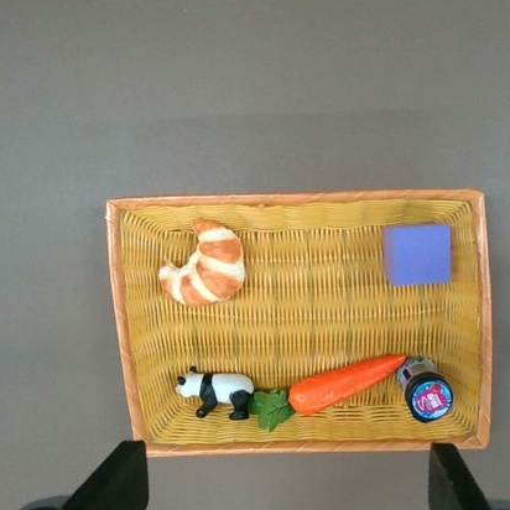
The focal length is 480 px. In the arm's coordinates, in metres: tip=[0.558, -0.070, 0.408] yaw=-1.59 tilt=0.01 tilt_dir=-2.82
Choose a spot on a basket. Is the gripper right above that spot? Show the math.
Basket: at (316, 308)
Where the gripper would land: (309, 309)
Offset right in the picture ≈ 0.008 m
Offset up in the picture ≈ 0.001 m
Picture right, in the arm's axes = (cos(yaw), sin(yaw)) = (cos(-1.59), sin(-1.59)) = (-0.019, -1.000)
Picture up, in the arm's axes = (-sin(yaw), cos(yaw)) = (1.000, -0.019)
Move = offset right × picture right + offset up × picture up = 0.008 × (-0.019, -1.000) + 0.001 × (1.000, -0.019) = (0.001, -0.008) m
Goal = tip + move = (0.558, -0.070) + (0.001, -0.008) = (0.559, -0.078) m
Length of the move = √(0.001² + (-0.008)²) = 0.008 m
Lined up (within 0.02 m)? 0.008 < 0.02, so yes
